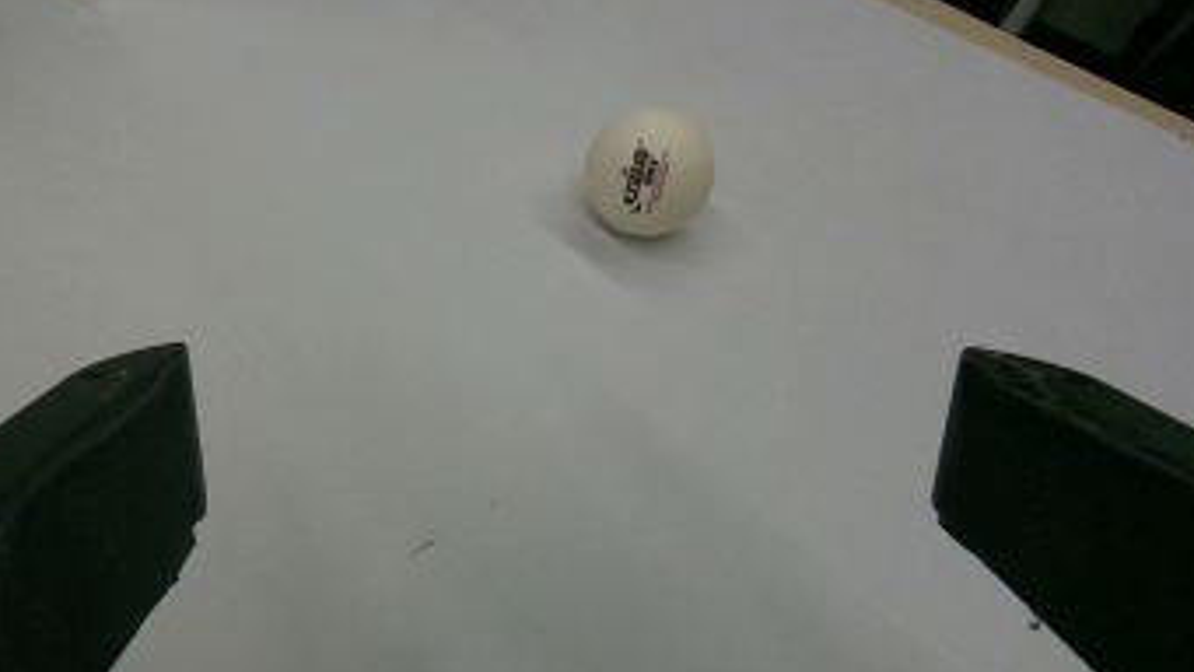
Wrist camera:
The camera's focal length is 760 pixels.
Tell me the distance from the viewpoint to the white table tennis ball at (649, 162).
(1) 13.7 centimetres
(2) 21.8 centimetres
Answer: 2
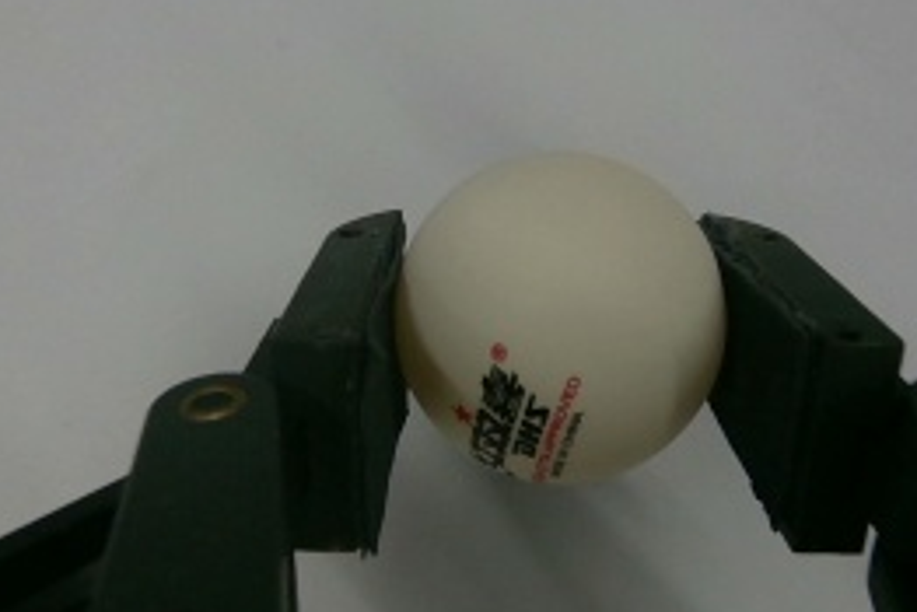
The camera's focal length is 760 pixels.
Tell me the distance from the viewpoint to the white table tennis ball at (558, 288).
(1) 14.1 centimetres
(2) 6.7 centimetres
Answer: 2
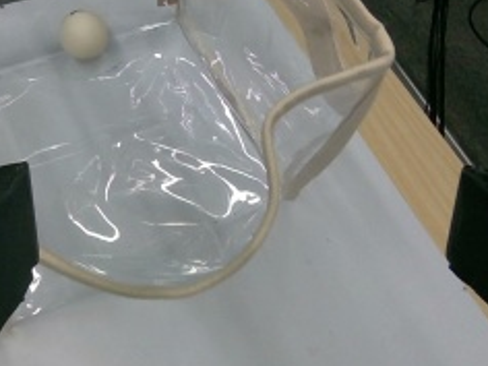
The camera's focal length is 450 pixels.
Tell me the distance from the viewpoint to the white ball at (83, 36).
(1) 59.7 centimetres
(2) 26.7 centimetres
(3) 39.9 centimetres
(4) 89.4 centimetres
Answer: 3
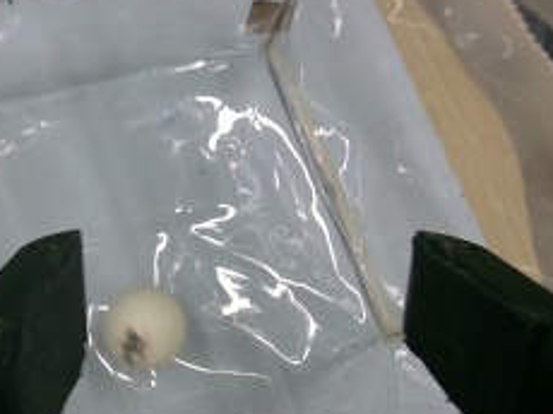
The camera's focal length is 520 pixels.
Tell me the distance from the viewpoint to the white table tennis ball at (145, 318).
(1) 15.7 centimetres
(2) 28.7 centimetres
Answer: 2
